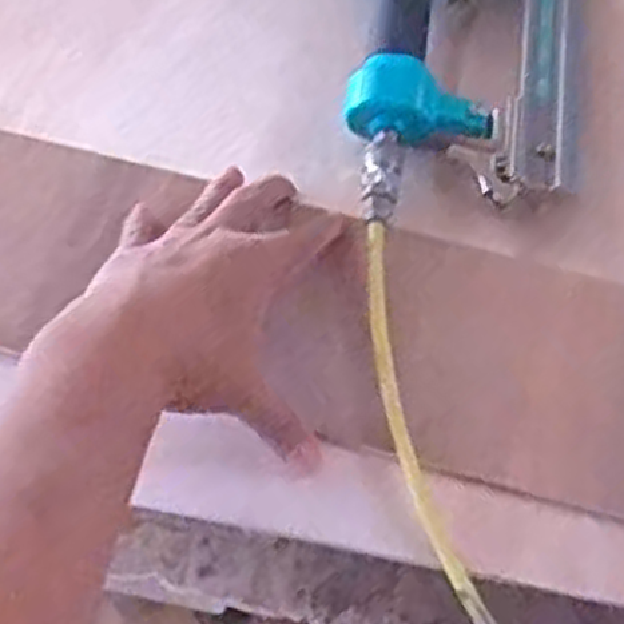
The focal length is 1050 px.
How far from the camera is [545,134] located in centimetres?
59.1

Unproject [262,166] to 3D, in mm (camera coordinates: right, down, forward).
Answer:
(-29, -86, 621)

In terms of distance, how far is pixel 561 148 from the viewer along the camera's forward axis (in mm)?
590

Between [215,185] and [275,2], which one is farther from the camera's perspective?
[275,2]

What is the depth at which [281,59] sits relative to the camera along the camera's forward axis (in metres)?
0.645

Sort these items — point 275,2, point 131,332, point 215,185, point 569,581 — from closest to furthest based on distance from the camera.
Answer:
point 131,332
point 569,581
point 215,185
point 275,2

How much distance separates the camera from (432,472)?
0.532 metres

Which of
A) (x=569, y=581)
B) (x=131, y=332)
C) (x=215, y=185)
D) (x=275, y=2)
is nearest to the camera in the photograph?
(x=131, y=332)

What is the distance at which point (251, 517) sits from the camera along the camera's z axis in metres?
0.536

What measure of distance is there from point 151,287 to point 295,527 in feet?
0.490

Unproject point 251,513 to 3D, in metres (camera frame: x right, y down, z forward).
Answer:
(-0.029, 0.100, 0.536)

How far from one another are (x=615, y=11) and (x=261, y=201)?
26.4cm

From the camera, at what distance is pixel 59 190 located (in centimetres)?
59.6

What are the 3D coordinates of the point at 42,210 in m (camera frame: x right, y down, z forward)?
(-0.149, -0.057, 0.592)

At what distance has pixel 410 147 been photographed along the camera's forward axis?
596 millimetres

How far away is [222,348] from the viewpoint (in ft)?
1.606

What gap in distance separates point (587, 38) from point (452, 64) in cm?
8.6

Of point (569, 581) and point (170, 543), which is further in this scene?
point (170, 543)

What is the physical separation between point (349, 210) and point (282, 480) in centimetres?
15.6

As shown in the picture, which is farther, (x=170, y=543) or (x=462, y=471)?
(x=170, y=543)

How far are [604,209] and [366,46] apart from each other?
0.175 m

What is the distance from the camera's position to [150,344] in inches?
17.81

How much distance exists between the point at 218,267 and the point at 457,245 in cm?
15.2
